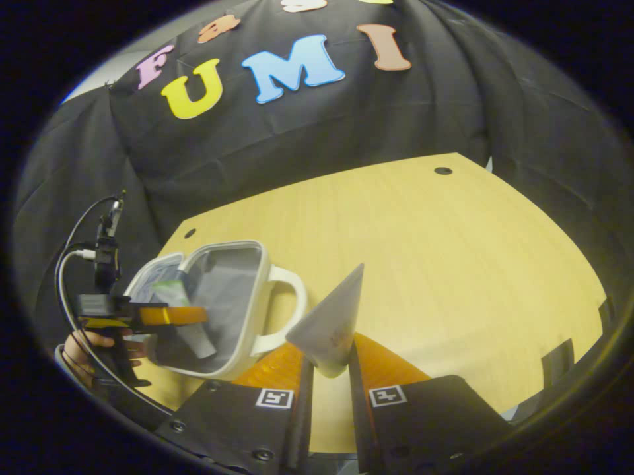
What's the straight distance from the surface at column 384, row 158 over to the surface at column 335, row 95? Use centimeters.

33.0 centimeters

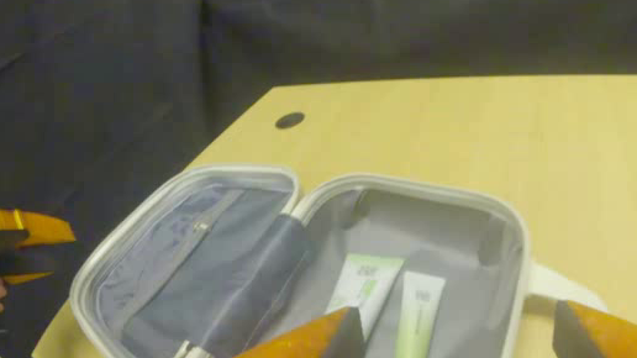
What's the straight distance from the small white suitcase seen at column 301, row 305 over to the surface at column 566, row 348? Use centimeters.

24.6 centimeters

